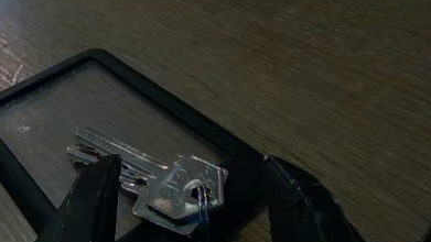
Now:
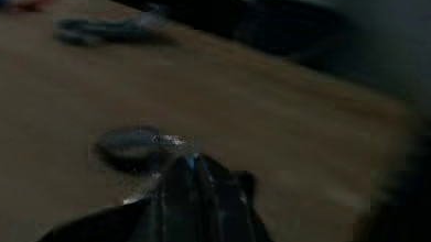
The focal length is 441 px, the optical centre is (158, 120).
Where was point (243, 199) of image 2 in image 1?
on the gripper
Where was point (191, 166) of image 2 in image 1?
on the gripper
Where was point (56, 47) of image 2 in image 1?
out of view
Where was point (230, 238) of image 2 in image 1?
on the gripper
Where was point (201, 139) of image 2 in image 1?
out of view
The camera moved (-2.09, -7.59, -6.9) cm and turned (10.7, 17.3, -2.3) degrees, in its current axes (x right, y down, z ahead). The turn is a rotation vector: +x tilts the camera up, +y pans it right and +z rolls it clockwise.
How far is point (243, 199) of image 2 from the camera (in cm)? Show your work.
Same point in image 1: it moves with the camera, so can't triangulate
Depth by eye ≈ 8.6 cm
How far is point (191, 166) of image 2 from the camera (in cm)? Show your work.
Same point in image 1: it moves with the camera, so can't triangulate
Depth by eye ≈ 10.3 cm
